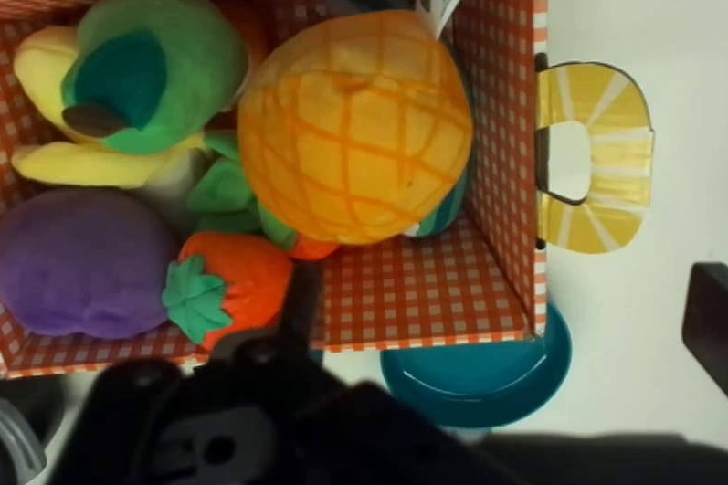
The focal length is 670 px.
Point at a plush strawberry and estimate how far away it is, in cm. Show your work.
Pixel: (228, 274)
Opposite edges: (190, 338), (259, 237)
Size in pixels = √((259 − 190)² + (338 − 237)²) = 122 px
True size ≈ 5.4 cm
Distance = focal length × true size / size in pixels = 670 × 5.4 / 122 = 29.7 cm
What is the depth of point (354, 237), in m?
0.25
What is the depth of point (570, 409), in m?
0.46
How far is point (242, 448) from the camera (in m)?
0.12
